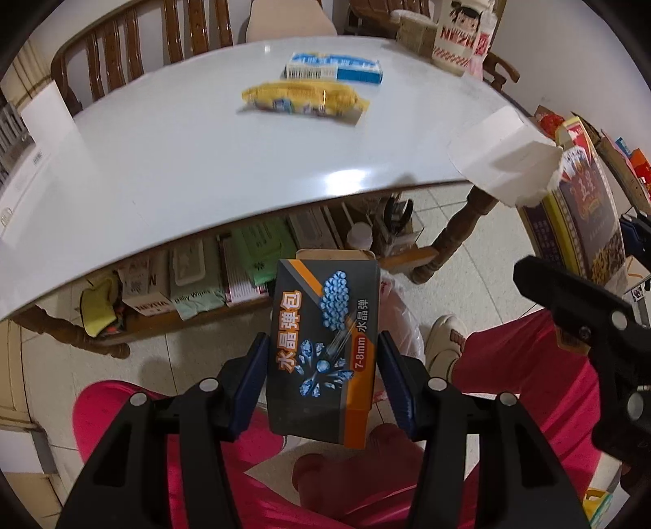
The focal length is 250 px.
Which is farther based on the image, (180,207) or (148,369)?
(148,369)

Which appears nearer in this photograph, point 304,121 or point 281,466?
point 304,121

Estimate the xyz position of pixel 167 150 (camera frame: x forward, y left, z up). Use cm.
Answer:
(16.6, 13.5, 10.7)

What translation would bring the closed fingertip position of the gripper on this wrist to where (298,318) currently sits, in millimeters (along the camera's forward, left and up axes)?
(-17, 11, 14)

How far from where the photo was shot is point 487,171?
0.084 metres

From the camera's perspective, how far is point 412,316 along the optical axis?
1.365 ft

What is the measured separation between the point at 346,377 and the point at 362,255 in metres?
0.069

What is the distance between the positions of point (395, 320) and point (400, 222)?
7.75 inches

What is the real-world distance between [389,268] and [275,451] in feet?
1.447

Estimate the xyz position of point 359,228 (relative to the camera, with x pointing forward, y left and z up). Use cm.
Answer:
(44.7, -6.6, 8.1)

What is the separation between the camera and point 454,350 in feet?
1.674

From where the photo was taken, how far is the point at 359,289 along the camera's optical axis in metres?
0.112

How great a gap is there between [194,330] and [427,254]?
2.042 feet

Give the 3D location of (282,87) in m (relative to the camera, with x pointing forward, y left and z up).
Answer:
(0.165, 0.034, 0.155)

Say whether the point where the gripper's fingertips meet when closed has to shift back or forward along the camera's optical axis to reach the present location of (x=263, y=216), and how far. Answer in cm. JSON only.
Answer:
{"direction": "forward", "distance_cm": 2.2}

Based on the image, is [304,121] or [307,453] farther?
[307,453]

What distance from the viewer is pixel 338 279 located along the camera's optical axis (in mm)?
115

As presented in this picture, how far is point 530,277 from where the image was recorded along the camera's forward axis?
70 mm

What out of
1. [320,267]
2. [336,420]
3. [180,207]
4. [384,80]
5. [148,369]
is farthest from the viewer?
[148,369]

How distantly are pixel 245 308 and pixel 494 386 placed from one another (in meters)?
0.511

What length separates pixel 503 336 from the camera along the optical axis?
34.5 cm

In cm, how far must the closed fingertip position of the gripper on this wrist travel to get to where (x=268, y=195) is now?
9.3

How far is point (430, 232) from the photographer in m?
0.778

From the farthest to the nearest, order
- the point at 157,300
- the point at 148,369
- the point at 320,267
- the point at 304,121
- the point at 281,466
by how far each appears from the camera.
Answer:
1. the point at 148,369
2. the point at 281,466
3. the point at 157,300
4. the point at 304,121
5. the point at 320,267

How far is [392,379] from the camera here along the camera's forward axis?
0.089m

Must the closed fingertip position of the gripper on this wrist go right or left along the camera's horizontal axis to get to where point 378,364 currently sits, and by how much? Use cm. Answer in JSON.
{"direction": "right", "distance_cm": 2.5}

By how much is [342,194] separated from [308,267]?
6.4 cm
